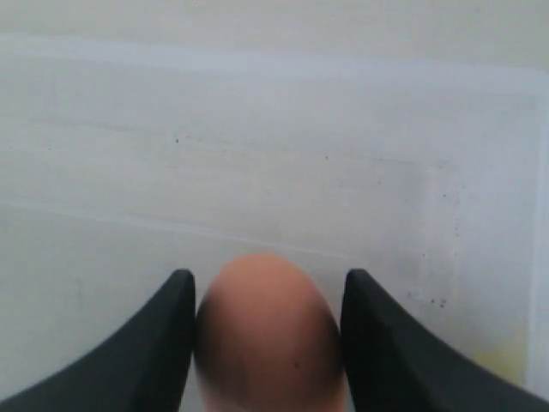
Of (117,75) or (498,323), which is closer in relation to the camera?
(498,323)

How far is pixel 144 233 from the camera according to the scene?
0.170 m

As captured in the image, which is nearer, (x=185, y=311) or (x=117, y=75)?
(x=185, y=311)

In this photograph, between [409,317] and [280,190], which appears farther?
[280,190]

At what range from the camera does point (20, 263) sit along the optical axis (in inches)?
6.94

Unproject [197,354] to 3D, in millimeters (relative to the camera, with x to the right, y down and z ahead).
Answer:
(-20, 43, 110)

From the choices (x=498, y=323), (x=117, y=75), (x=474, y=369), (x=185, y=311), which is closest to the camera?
(x=474, y=369)

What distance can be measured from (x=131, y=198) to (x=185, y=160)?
27 millimetres

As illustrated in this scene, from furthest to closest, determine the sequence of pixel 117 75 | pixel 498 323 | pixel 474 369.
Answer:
pixel 117 75 → pixel 498 323 → pixel 474 369

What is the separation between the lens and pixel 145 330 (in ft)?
0.274

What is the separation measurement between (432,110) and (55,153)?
0.157 meters

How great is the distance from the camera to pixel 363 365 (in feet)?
0.333

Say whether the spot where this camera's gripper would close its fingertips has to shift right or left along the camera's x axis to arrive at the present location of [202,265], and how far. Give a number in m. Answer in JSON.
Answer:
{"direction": "left", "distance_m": 0.027}

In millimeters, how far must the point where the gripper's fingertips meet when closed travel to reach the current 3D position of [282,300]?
11

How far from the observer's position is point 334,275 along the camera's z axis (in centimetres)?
15.5

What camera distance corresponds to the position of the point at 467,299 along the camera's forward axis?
0.481 feet

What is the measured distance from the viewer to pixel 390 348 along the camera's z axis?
84 mm

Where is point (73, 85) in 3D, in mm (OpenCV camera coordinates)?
(-89, -46, 189)

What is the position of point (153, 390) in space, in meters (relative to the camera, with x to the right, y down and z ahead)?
(-0.022, 0.036, 0.077)

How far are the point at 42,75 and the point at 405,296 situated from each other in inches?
7.12

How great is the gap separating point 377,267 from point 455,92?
0.073 m

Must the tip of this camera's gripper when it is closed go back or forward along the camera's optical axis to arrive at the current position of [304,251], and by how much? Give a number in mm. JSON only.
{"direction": "forward", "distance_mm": 40}

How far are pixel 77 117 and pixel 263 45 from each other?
0.284 ft

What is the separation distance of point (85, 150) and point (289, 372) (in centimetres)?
13.1

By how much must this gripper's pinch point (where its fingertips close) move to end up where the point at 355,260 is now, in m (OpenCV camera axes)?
(0.031, -0.006, 0.036)

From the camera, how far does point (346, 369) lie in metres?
0.117

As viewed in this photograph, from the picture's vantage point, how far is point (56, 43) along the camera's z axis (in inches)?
7.74
